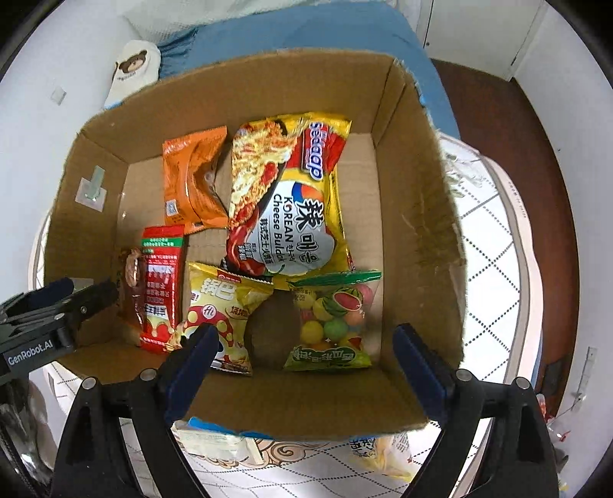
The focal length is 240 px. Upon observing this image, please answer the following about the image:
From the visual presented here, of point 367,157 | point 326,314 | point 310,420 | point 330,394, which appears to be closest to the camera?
point 310,420

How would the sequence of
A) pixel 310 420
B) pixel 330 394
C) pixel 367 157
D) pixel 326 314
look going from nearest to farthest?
1. pixel 310 420
2. pixel 330 394
3. pixel 326 314
4. pixel 367 157

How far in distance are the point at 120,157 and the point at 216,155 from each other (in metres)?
0.153

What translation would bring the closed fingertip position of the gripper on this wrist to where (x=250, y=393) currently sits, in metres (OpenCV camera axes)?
(-0.038, 0.056, 0.011)

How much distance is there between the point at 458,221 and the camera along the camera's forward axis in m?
0.106

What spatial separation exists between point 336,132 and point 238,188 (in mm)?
102

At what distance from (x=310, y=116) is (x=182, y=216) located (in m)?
0.155

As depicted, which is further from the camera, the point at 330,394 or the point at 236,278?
the point at 236,278

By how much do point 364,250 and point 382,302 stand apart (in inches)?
1.90

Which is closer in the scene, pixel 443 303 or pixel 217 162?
pixel 443 303

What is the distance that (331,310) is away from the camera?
0.173 m

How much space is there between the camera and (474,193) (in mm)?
209

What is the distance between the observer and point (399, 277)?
0.561 feet

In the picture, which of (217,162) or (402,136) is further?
(217,162)

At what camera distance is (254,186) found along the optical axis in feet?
0.602

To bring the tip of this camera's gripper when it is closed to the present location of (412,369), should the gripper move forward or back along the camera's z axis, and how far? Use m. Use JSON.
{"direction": "back", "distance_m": 0.042}

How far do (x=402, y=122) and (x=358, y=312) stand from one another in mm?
146

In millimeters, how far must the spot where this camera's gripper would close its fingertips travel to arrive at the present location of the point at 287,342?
80

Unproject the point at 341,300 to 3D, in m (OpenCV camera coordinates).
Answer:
(0.028, 0.032, 0.173)

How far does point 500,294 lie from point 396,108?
8.04 inches

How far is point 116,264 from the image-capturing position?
0.225 metres

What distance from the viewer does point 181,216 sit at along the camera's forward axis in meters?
0.205

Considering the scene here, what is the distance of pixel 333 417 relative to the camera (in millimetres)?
109

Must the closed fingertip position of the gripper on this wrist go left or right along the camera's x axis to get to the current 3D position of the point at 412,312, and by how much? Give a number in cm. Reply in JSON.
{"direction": "right", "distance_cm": 7.3}

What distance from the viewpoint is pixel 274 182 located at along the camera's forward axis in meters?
0.181

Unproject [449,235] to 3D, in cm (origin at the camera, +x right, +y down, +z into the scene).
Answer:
(7.9, -1.3, 11.2)

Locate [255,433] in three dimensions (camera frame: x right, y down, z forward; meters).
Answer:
(-0.024, 0.087, 0.092)
